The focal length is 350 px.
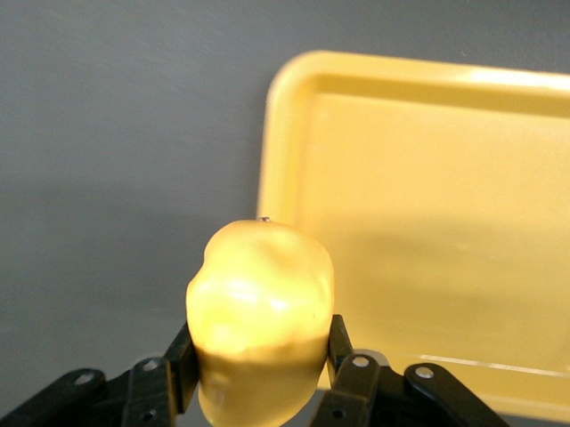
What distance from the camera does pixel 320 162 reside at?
27.4 centimetres

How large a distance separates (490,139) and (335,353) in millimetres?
222

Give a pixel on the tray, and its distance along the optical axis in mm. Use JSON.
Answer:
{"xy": [445, 222], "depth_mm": 278}

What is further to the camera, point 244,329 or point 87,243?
point 87,243

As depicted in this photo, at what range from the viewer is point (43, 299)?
1.061ft

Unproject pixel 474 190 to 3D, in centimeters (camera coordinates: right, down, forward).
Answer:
(14.7, -2.1, 27.1)

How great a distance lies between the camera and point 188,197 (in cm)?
29.2

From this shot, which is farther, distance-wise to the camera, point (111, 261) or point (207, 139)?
point (111, 261)

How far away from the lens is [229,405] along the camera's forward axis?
139 millimetres

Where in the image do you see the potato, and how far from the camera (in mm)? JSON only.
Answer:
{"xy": [260, 307], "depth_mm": 129}

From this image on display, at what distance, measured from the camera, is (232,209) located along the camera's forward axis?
29.1 cm

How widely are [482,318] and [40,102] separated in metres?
0.413

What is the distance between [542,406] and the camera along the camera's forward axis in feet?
0.941

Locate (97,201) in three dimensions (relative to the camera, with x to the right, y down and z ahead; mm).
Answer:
(-166, -14, 299)

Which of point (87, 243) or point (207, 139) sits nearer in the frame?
point (207, 139)

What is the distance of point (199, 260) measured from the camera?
0.994ft

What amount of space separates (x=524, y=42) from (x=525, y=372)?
0.271m

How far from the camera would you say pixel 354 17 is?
0.253 m

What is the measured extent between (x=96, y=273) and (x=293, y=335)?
0.833ft
